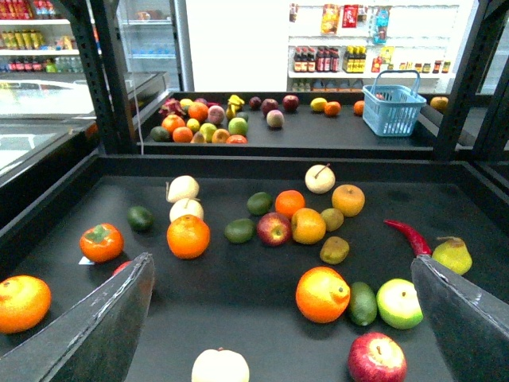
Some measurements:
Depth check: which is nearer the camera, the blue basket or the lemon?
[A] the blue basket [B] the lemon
[B] the lemon
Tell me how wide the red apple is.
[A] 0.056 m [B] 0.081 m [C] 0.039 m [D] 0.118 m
[B] 0.081 m
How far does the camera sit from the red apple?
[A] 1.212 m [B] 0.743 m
[B] 0.743 m
